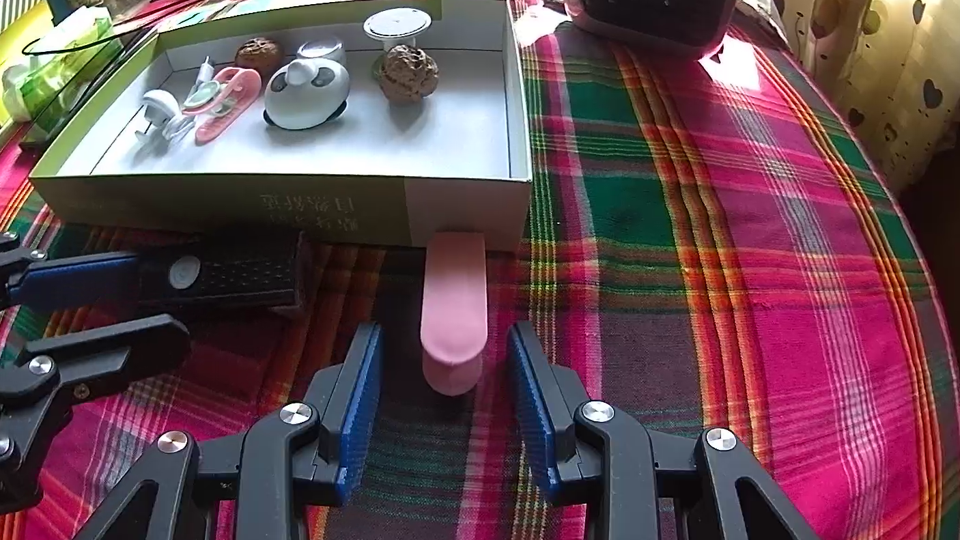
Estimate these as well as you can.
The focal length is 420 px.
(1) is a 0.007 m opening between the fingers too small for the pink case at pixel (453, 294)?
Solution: Yes
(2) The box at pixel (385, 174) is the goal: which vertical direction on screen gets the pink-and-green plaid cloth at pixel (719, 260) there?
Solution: Up
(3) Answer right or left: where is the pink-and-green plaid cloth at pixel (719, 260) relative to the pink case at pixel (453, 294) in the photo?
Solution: Right
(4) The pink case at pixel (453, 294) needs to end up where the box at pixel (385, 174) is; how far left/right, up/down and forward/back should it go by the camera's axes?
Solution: Left by 0.019 m / up by 0.034 m / forward by 0.004 m
